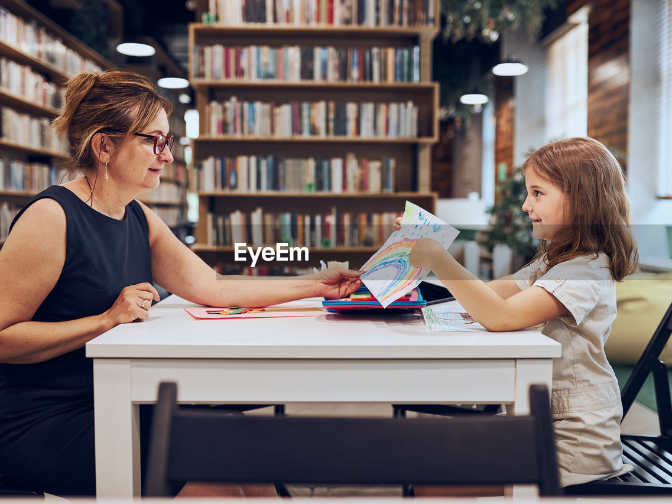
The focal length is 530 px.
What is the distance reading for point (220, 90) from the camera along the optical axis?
3.61 meters

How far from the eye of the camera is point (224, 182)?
139 inches

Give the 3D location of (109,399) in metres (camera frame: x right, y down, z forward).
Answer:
(-0.37, 0.24, 0.86)

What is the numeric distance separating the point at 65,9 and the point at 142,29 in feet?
6.87

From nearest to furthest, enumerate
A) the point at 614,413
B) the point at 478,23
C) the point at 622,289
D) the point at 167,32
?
the point at 614,413 < the point at 622,289 < the point at 478,23 < the point at 167,32

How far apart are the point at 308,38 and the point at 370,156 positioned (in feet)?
2.98

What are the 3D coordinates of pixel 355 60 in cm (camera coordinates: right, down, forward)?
(13, -127, 350)

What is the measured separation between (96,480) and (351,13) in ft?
10.7

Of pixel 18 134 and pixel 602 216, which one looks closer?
pixel 602 216

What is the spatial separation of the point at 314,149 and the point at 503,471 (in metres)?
3.32

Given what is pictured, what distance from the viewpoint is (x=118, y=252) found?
115 cm

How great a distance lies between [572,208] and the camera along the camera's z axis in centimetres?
109

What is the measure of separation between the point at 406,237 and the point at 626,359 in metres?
2.23

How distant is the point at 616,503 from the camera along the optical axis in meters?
0.89

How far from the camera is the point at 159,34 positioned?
672 centimetres

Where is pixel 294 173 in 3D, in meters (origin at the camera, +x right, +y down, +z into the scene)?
(-0.28, -0.53, 3.56)

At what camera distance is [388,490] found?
1686mm

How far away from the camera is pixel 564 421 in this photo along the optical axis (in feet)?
3.30

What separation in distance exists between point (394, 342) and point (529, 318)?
0.90 ft

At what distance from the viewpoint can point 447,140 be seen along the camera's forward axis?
30.2ft

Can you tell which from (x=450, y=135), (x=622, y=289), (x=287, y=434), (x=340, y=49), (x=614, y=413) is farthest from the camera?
(x=450, y=135)

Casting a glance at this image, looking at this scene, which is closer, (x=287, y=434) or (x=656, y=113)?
(x=287, y=434)

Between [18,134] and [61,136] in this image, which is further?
[18,134]
